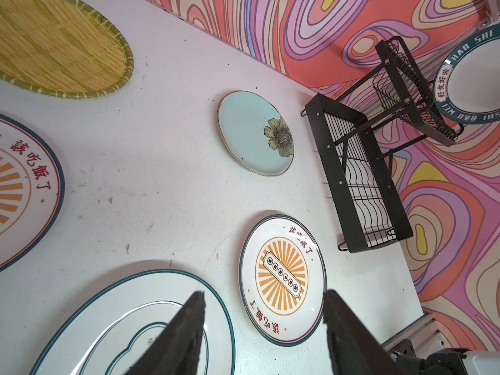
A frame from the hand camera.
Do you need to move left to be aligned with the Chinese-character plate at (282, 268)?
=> No
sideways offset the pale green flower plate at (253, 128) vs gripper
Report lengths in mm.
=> Left by 23 millimeters
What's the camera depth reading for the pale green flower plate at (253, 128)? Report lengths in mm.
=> 481 millimeters
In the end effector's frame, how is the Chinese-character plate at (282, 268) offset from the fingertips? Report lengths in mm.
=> Right by 35 millimeters / down by 218 millimeters / forward by 219 millimeters
